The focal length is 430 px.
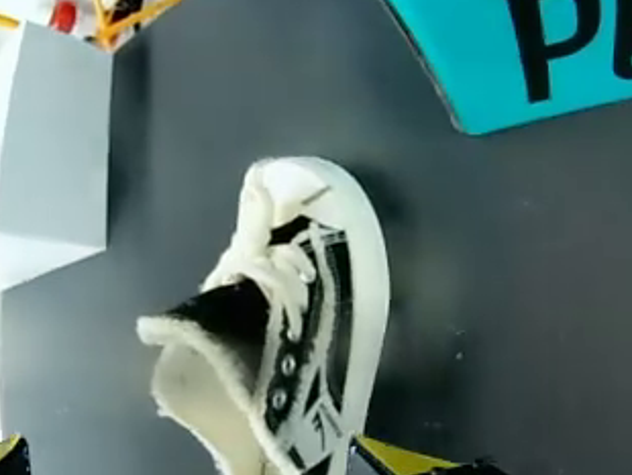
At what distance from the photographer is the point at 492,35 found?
0.168 meters

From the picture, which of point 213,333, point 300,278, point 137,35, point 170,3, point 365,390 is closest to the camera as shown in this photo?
point 213,333

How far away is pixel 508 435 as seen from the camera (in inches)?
8.65

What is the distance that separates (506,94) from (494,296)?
0.375 ft

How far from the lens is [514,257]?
241 mm

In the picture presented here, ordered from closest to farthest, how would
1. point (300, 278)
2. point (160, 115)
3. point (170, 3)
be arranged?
1. point (300, 278)
2. point (160, 115)
3. point (170, 3)

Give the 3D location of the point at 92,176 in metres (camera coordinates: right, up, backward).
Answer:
(-0.255, 0.078, -0.452)

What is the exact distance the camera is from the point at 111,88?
1.653ft

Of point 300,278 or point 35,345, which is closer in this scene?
point 300,278

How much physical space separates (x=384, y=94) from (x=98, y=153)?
349 mm

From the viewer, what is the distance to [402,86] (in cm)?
29.8

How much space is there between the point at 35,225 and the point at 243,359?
318mm

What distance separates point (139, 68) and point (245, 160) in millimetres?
239

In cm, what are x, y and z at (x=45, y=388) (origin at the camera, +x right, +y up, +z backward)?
(-36.7, -20.8, -48.2)

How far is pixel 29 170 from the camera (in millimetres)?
375

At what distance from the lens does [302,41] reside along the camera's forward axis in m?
0.351

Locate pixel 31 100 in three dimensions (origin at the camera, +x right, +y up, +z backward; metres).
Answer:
(-0.305, 0.168, -0.391)

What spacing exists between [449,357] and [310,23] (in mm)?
287

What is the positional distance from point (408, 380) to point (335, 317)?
0.068 meters

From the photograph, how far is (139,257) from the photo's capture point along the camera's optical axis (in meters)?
0.412

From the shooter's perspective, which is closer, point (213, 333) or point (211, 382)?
point (213, 333)

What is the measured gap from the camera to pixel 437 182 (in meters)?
0.274

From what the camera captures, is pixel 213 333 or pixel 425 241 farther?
pixel 425 241
